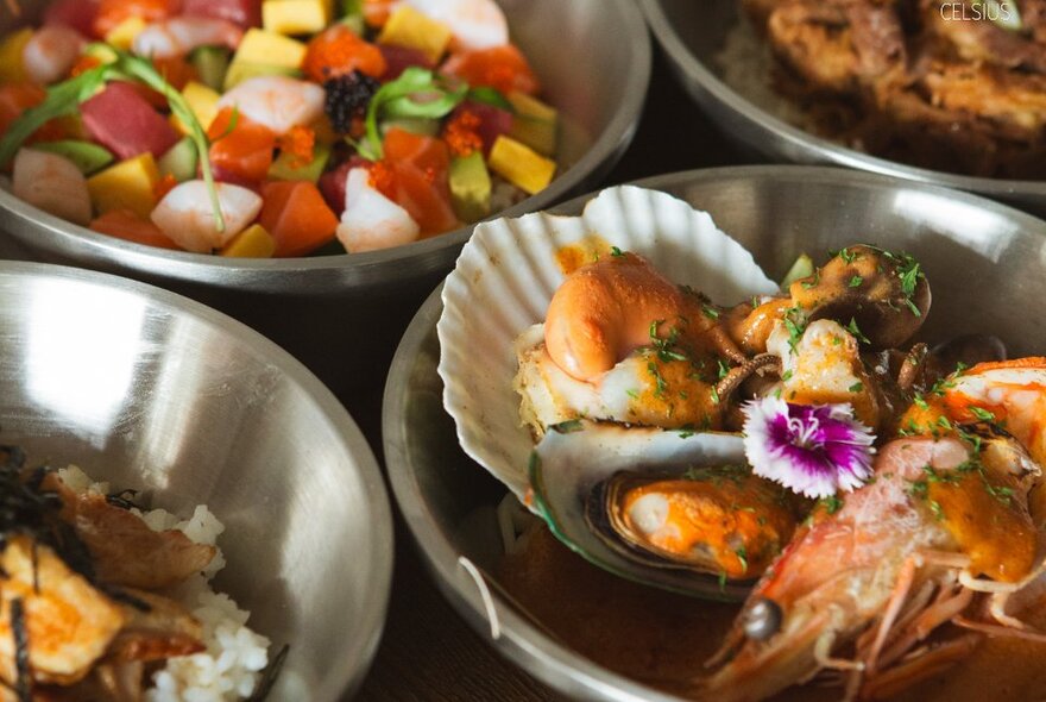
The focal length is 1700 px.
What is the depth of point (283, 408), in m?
0.506
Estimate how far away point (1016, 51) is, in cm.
69.2
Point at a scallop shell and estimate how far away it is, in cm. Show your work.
Position in the image: (528, 288)
Edges: (445, 383), (692, 207)
Span in pixels = sqrt((692 - 445)^2 + (383 - 207)^2) = 303 px
True span ≈ 9.6 cm
Depth = focal length * true span / span in pixels = 1700 * 9.6 / 303 = 53.9 cm
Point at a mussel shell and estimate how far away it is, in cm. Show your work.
Position in the image: (611, 457)
Edges: (537, 445), (749, 583)
Span in pixels = sqrt((749 - 537)^2 + (583 - 445)^2) = 253 px
True span ≈ 7.1 cm
Depth = focal length * true span / span in pixels = 1700 * 7.1 / 253 = 47.7 cm
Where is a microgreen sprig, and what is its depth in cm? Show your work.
Position in the image: (418, 102)
Edges: (364, 121), (497, 91)
Span in pixels = sqrt((497 - 364)^2 + (121 - 91)^2) = 136 px
True span ≈ 5.4 cm
Depth = focal length * true span / span in pixels = 1700 * 5.4 / 136 = 67.5 cm
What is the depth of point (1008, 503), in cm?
46.4
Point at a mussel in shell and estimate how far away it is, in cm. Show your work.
Position in the image: (692, 493)
Edges: (530, 467), (785, 543)
Span in pixels = sqrt((785 - 530)^2 + (543 - 467)^2) = 266 px
True span ≈ 7.3 cm
Depth = focal length * true span / span in pixels = 1700 * 7.3 / 266 = 46.7 cm
